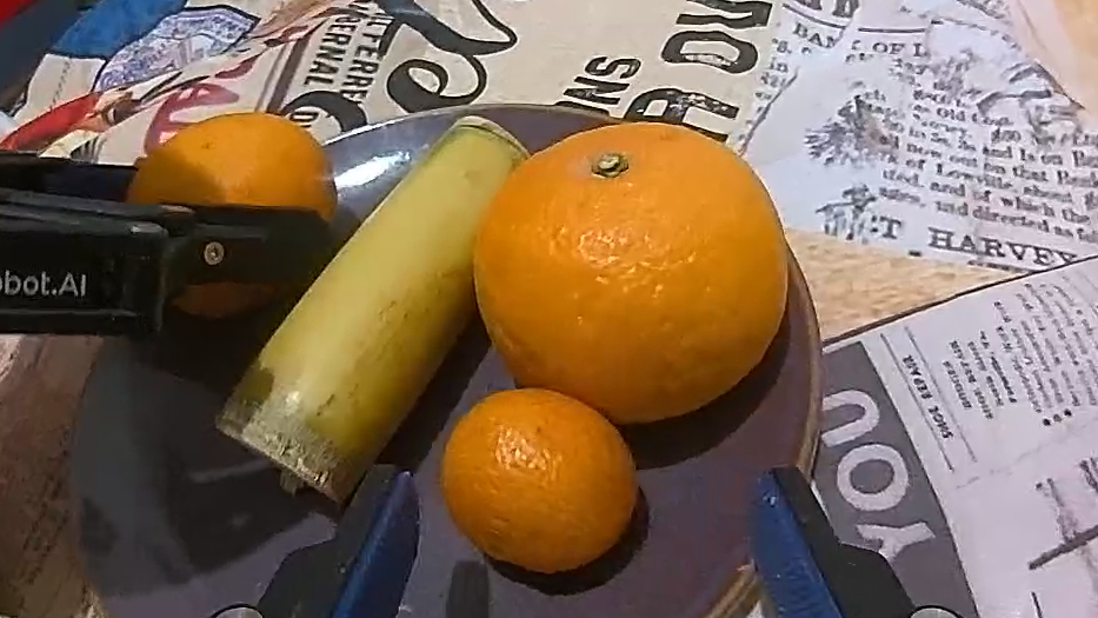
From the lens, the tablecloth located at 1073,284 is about 6.8 inches away.
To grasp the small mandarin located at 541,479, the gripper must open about 1.5 inches.
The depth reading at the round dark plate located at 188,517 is 6.3 inches.
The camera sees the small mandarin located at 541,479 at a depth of 5.0 inches.
